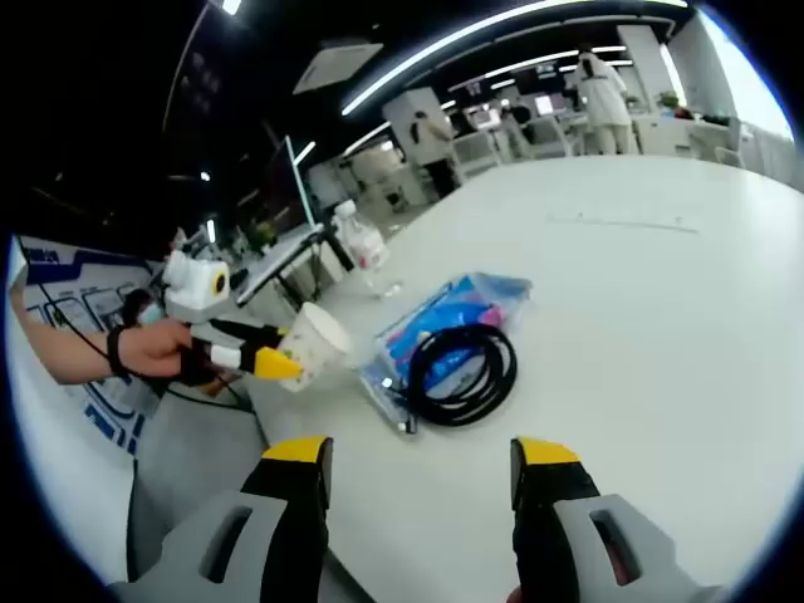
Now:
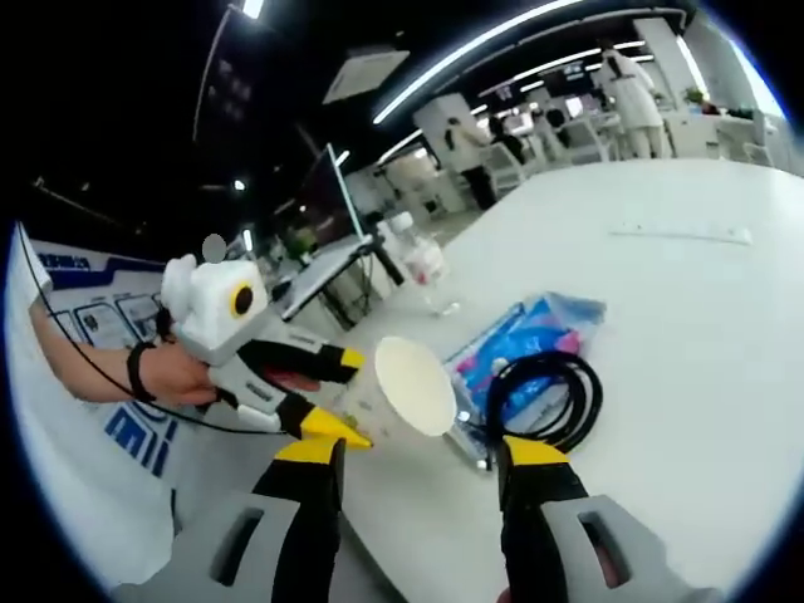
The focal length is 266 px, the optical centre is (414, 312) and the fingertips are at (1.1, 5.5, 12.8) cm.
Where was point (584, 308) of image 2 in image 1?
[509, 286]
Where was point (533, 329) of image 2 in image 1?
[458, 305]
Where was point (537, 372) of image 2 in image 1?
[458, 344]
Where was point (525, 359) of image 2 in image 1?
[448, 332]
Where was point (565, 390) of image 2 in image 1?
[483, 360]
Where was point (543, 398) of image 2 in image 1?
[463, 368]
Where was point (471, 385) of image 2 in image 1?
[395, 354]
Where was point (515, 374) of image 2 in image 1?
[437, 346]
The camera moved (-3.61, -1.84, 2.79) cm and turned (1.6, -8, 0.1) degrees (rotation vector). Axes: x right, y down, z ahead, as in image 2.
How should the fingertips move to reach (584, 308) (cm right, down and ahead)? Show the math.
Match in image 1: (509, 286)
Lens distortion: too large to triangulate
Estimated depth ~ 25.1 cm
Right of the camera ~ 18.8 cm
Down from the camera ~ -0.5 cm
From the fingertips = (right, down, depth) - fingertips = (18.8, -0.5, 25.1) - (1.1, 5.5, 12.8) = (17.7, -6.0, 12.3) cm
Would closing now pinch that exact spot? no
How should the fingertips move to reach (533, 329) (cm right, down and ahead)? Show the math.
Match in image 1: (458, 305)
Lens distortion: too large to triangulate
Estimated depth ~ 26.3 cm
Right of the camera ~ 12.6 cm
Down from the camera ~ 1.8 cm
From the fingertips = (right, down, depth) - fingertips = (12.6, 1.8, 26.3) - (1.1, 5.5, 12.8) = (11.5, -3.7, 13.5) cm
Would closing now pinch that exact spot? no
